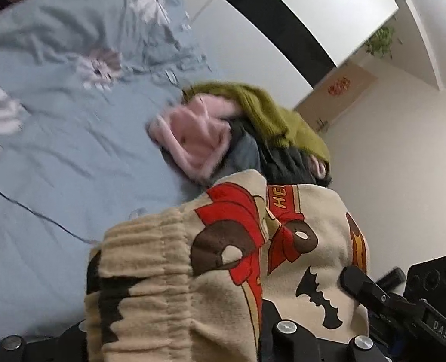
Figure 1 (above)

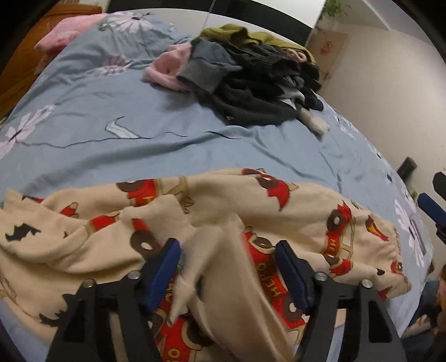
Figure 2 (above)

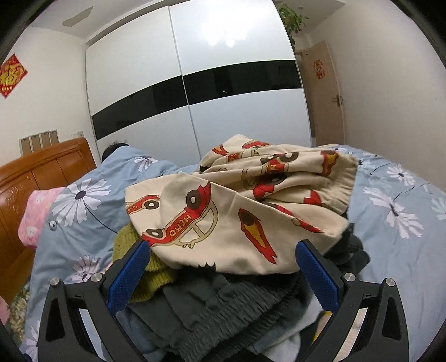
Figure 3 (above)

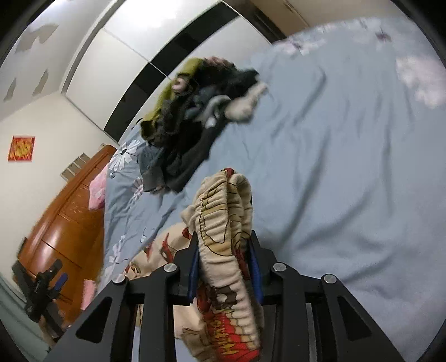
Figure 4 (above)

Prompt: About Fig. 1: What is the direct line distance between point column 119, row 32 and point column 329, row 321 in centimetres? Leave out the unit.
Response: 60.0

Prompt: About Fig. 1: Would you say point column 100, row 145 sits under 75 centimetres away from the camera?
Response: yes

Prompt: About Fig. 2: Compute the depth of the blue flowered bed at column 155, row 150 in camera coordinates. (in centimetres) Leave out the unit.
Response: 19.0

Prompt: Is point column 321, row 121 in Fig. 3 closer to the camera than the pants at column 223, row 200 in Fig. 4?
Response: no

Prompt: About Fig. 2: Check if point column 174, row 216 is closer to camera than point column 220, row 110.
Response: yes

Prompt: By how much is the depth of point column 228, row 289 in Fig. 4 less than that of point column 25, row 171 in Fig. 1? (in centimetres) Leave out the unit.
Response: 15.9

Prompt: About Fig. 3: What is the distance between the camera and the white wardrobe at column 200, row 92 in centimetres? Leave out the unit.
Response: 126.0

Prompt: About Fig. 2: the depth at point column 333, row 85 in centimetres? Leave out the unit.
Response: 196.3

